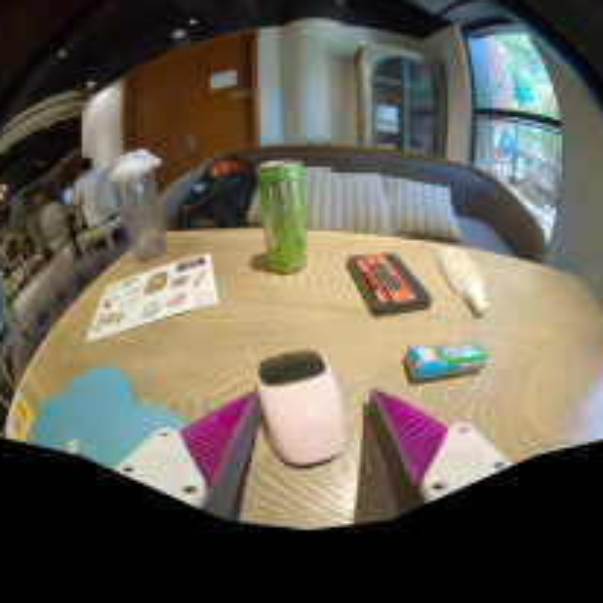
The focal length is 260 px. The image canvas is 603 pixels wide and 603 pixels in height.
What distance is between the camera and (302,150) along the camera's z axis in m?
1.277

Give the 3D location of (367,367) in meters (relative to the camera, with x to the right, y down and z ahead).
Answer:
(0.061, 0.062, 0.229)

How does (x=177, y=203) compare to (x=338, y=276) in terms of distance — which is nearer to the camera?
(x=338, y=276)

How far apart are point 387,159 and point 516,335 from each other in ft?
4.084

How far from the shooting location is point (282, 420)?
160mm

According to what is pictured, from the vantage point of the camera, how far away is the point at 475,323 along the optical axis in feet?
0.865

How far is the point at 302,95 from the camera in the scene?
200.7cm

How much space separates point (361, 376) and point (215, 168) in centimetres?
149.1

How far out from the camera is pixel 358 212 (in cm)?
99.3

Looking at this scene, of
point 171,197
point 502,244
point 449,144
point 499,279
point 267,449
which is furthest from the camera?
point 449,144

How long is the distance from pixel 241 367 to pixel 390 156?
1.365 meters

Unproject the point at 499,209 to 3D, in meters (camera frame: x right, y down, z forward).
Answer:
(1.034, -0.482, 0.970)

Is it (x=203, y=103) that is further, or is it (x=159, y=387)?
(x=203, y=103)

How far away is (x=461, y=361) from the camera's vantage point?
201 millimetres

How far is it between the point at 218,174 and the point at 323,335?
1.378m

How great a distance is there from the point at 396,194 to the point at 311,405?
1.123 metres

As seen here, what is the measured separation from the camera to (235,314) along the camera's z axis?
295mm

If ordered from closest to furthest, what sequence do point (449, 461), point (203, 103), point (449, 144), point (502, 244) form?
point (449, 461)
point (502, 244)
point (449, 144)
point (203, 103)

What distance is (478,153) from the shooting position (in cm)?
150.1

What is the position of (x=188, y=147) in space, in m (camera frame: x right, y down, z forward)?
(-1.390, -1.864, 2.481)

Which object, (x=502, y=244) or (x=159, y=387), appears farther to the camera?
(x=502, y=244)

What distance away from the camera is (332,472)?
0.500 ft

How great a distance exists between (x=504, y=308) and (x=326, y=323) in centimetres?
26.4
